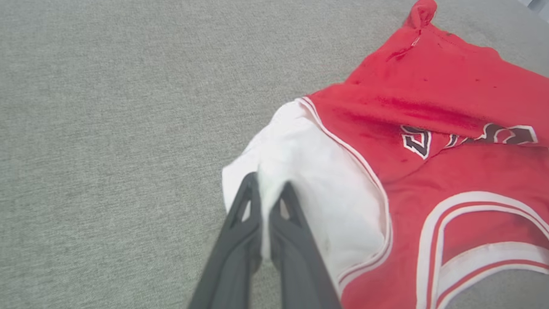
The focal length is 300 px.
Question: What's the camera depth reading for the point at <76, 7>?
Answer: 29.9cm

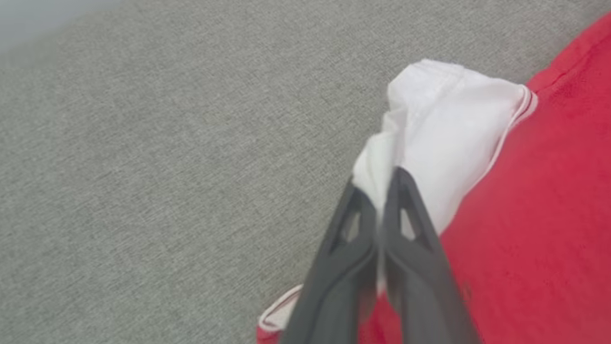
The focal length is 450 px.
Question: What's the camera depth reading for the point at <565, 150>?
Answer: 23.6cm

